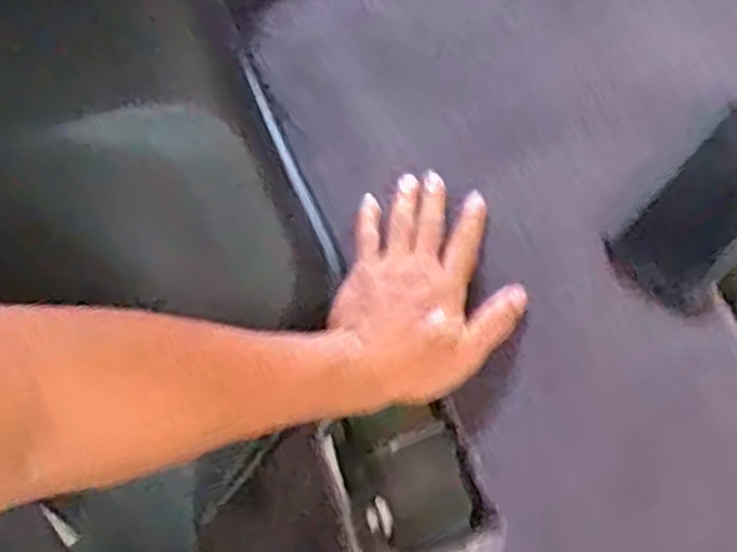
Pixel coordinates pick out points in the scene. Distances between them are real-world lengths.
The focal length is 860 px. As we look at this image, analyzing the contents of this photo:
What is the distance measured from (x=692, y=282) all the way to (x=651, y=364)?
0.065 metres

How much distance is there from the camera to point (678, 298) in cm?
57.1

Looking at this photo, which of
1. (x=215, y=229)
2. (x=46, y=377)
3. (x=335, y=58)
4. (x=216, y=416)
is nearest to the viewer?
(x=46, y=377)

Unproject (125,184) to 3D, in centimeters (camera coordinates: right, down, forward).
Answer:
(-14.5, -5.6, 53.2)

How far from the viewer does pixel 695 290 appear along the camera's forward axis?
0.569 meters

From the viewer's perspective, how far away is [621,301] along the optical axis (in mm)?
577

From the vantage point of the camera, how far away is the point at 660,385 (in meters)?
0.553

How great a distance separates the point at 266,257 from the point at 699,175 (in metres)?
0.311

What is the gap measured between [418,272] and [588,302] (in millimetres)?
119

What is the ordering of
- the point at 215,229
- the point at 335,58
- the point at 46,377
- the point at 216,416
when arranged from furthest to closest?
1. the point at 335,58
2. the point at 215,229
3. the point at 216,416
4. the point at 46,377

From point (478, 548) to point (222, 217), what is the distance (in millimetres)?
265

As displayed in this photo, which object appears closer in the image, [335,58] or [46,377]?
[46,377]

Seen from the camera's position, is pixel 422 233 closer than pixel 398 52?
Yes

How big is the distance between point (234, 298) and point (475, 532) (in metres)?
0.217

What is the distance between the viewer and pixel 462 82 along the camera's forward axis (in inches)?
27.31

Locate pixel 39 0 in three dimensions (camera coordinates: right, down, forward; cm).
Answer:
(-24.9, -21.1, 67.7)

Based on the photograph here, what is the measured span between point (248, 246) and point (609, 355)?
25.2 cm

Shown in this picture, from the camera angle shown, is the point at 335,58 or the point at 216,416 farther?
the point at 335,58

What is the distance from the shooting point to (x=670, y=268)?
1.891 ft

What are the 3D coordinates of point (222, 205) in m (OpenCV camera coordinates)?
(-0.092, -0.046, 0.564)

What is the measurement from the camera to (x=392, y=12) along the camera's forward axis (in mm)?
697

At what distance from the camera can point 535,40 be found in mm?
705

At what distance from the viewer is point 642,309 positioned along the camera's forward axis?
0.572 meters
